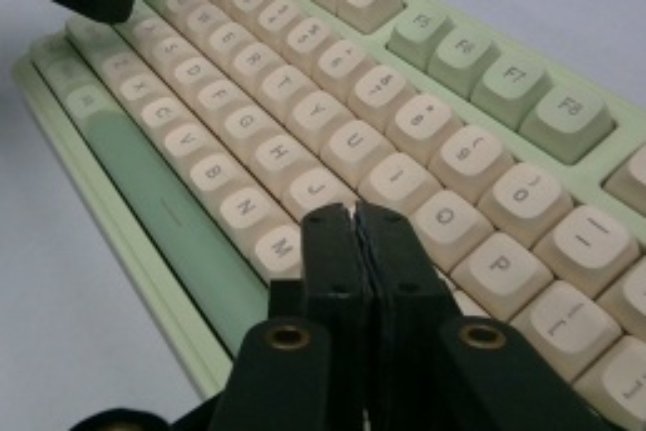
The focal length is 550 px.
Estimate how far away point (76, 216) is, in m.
0.212
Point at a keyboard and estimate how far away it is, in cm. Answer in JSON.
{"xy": [289, 91], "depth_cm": 18.3}
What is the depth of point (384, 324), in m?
0.072
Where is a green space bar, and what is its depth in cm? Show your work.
Location: (219, 281)
Edge pixels: (154, 241), (200, 206)
Size in the image = √((200 − 154)² + (241 − 206)²) = 58 px
Actual size ≈ 1.7 cm
Distance from the camera = focal length × actual size / size in the image = 550 × 1.7 / 58 = 16.1 cm
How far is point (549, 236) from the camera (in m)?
0.133
